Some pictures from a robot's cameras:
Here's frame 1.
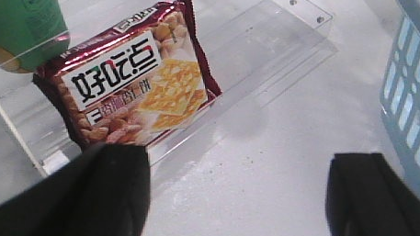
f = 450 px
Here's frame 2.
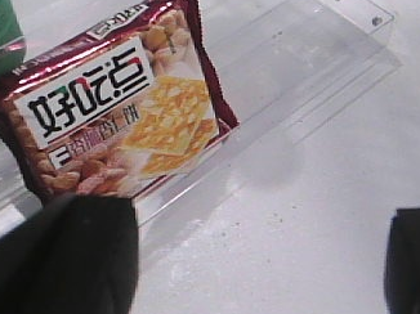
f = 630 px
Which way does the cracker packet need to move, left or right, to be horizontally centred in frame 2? right
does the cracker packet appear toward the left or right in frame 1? left
